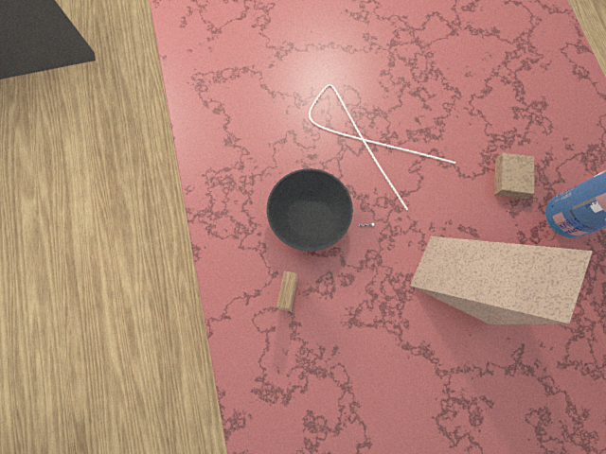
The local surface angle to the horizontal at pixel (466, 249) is 54°.
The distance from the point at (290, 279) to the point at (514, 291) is 26.3cm.
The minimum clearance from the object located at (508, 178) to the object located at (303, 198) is 22.7cm.
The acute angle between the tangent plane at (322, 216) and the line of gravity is 89°.
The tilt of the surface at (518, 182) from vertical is 90°.
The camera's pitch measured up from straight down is 14°.
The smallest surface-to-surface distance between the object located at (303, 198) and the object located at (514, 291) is 12.2cm.
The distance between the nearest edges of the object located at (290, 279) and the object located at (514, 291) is 16.3cm.
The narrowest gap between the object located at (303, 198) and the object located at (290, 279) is 3.5cm.
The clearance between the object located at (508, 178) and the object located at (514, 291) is 10.4cm.
